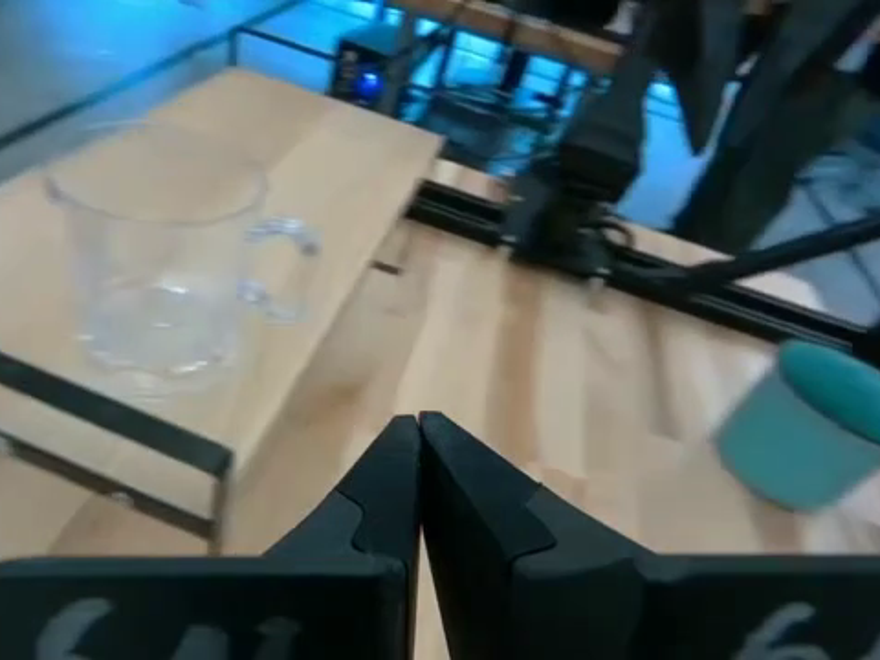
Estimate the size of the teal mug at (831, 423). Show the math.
True size ≈ 13.3 cm
Endpoints: (772, 501), (874, 369)
Size in the image = √((874 - 772)² + (501 - 369)²) = 167 px
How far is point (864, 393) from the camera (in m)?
0.464
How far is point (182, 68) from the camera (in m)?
3.020
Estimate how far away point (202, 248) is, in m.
0.206
